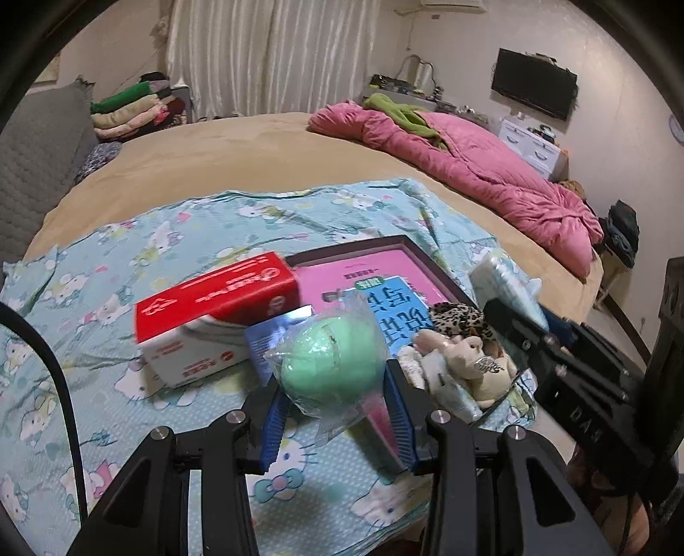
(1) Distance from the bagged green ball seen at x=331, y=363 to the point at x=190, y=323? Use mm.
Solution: Roughly 176 mm.
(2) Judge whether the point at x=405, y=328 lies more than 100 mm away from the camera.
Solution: Yep.
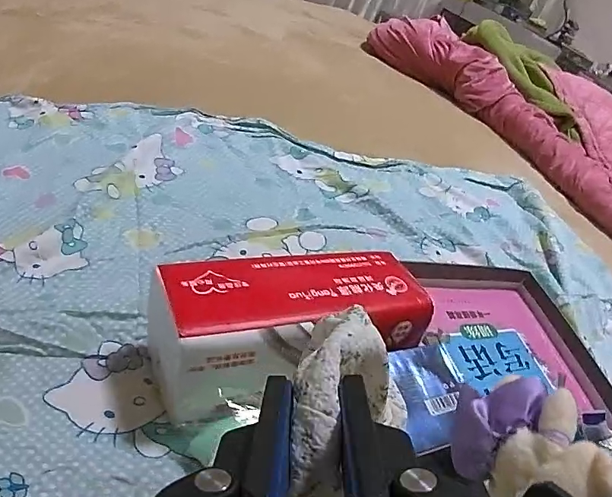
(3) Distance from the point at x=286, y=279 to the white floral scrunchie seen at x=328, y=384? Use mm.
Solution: Roughly 181 mm.
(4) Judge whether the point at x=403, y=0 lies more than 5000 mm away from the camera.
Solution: Nope.
